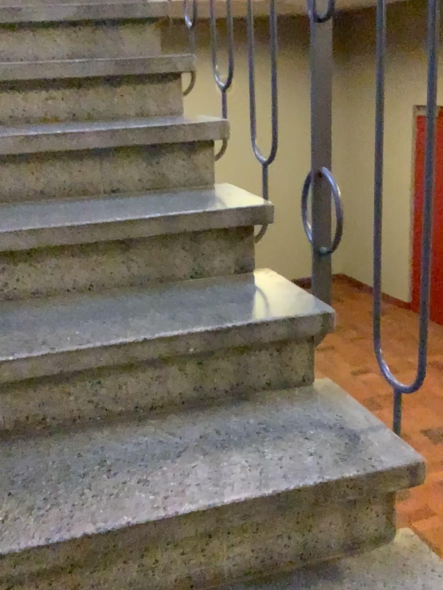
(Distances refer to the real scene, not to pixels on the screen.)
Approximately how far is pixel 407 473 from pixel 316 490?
159 mm

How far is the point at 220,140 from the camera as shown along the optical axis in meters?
1.91

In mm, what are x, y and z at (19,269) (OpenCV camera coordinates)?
(-434, -55, 1547)

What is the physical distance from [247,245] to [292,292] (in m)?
0.22

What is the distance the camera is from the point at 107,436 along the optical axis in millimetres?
1336

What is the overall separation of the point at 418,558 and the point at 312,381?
40cm

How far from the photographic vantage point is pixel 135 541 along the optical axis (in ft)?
3.63

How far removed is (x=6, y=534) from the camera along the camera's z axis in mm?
1043

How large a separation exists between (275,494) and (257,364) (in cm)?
34

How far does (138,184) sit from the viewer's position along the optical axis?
1.86 meters

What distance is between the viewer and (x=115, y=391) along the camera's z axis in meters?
1.37

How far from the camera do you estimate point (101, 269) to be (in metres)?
1.60

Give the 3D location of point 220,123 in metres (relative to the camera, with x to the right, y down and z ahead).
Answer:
(0.00, -0.46, 1.92)

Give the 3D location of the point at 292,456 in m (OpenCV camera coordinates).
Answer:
(0.12, 0.27, 1.24)

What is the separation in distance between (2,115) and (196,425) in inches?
44.0

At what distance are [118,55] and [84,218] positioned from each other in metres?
0.75

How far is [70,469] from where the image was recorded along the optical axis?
1212 mm

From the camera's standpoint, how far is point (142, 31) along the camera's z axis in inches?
90.2
